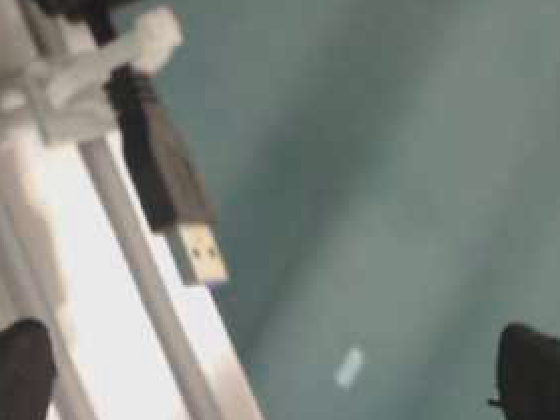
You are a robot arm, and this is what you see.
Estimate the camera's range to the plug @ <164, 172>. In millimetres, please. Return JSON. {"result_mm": 256}
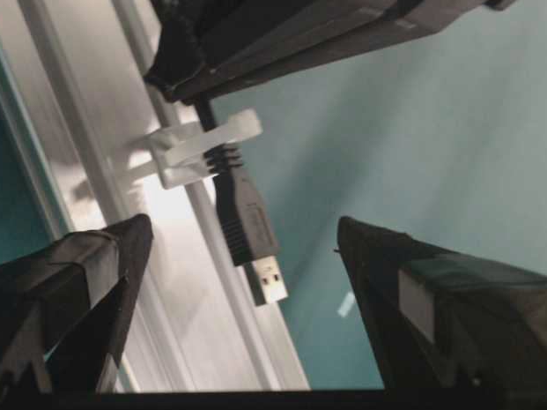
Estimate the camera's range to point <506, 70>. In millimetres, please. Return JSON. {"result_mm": 350}
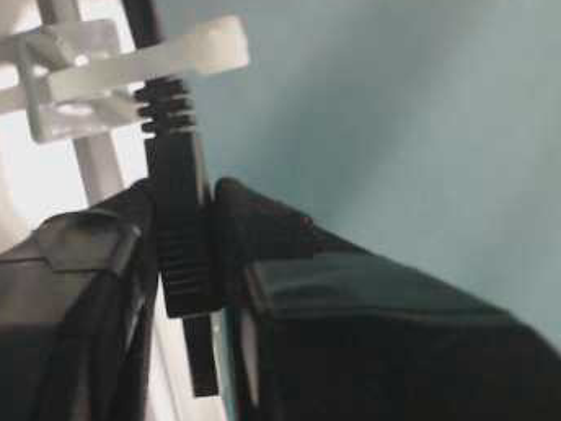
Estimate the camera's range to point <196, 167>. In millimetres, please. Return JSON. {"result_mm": 157}
